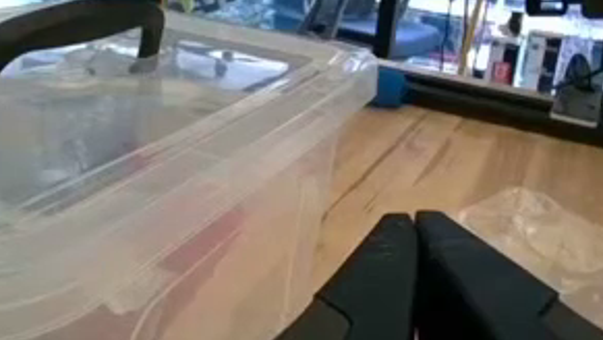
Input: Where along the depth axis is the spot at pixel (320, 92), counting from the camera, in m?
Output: Approx. 0.280 meters.
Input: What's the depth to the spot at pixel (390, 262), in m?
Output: Approx. 0.083 meters.
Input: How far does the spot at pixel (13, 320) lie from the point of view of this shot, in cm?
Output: Approx. 15.2 centimeters.
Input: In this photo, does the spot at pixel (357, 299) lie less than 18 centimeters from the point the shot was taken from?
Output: Yes.
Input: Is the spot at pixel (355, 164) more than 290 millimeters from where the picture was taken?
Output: Yes.
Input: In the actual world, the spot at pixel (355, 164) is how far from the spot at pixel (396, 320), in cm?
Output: Approx. 54.0 centimeters.
